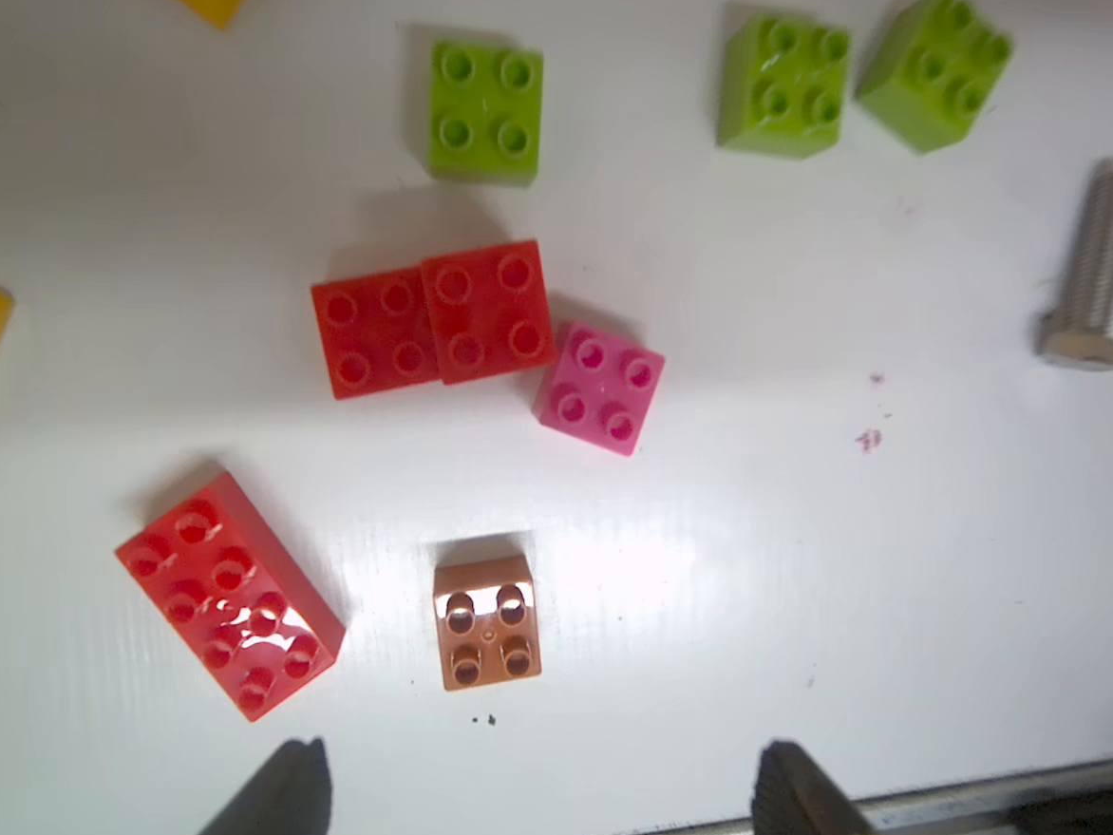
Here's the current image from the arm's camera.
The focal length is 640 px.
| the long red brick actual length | 6 centimeters |
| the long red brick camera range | 18 centimeters |
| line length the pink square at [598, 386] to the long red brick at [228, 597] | 12 centimeters |
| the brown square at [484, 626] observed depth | 20 centimeters |
